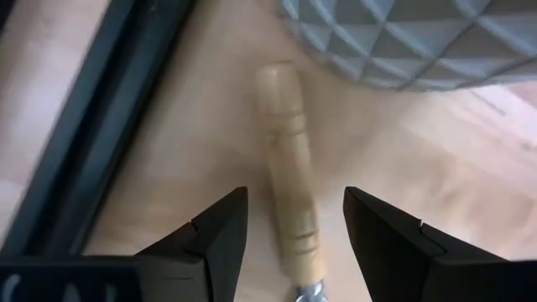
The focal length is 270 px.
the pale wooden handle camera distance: 12.7 centimetres.
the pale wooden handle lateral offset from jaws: Left: 0.1 centimetres.
